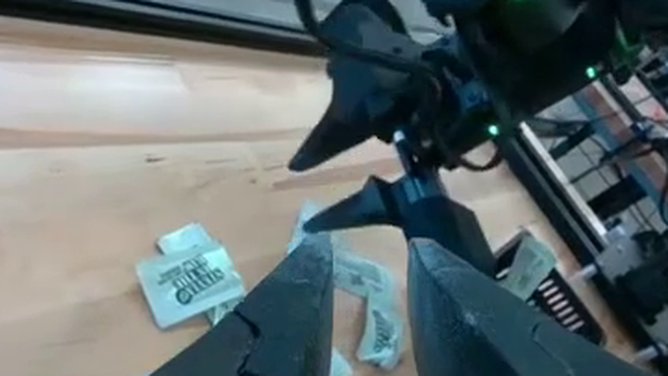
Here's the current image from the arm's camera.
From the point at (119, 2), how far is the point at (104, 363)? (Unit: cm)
25.8
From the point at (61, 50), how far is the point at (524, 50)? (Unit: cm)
27.0
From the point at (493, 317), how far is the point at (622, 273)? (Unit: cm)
71.4
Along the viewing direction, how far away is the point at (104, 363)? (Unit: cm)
26.6
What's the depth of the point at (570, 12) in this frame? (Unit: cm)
28.9
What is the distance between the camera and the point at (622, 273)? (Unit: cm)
71.2
